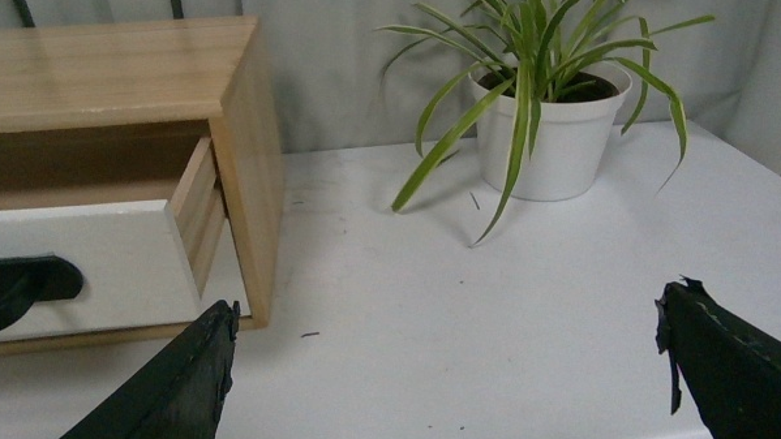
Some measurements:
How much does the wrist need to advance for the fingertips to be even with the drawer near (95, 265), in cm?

14.3 cm.

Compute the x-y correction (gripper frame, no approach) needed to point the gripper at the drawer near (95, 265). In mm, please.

The gripper should go 163 mm to the left and 106 mm down.

